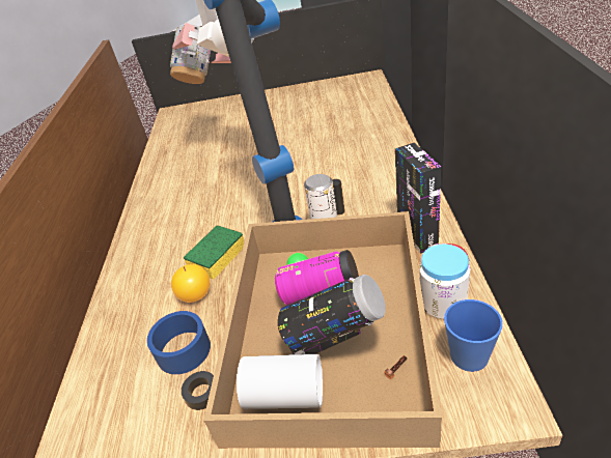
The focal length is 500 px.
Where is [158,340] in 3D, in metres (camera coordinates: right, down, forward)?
(-0.245, 0.186, 0.825)

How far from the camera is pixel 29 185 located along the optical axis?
37.51 inches

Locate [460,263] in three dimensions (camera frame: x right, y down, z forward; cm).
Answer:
(23.2, 5.2, 75.4)

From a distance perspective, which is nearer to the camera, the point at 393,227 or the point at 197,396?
the point at 197,396

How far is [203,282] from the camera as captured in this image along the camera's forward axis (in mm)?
889

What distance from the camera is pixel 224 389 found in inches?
28.06

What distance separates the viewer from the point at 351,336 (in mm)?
797

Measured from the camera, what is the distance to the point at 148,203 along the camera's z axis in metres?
1.191

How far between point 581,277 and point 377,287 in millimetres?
501

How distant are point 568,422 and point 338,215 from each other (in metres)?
0.698

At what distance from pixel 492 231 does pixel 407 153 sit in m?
0.686

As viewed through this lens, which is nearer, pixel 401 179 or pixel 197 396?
pixel 197 396

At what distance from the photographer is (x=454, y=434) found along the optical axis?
661mm

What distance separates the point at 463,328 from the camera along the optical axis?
0.750 metres

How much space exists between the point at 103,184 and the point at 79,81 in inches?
10.42

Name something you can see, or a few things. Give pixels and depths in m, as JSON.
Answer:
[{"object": "jar", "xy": [331, 313], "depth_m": 0.676}, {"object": "sponge", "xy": [216, 250], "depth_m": 0.965}]

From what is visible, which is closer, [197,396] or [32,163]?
[197,396]

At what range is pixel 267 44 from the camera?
1.506m
